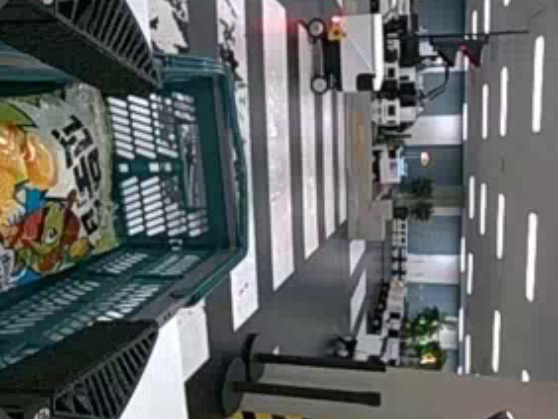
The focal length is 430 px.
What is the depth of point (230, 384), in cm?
245.7
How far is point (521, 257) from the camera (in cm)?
661.2
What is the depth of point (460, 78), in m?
12.26
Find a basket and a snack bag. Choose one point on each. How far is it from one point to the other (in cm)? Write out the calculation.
Basket: pixel (179, 145), depth: about 44.8 cm
Snack bag: pixel (34, 206), depth: about 32.0 cm
Gap in the image plane: about 9.3 cm
Depth gap = 44.8 - 32.0 = 12.8 cm
Total distance = sqrt(gap in the image plane^2 + depth gap^2) = sqrt(9.3^2 + 12.8^2) = 15.8 cm
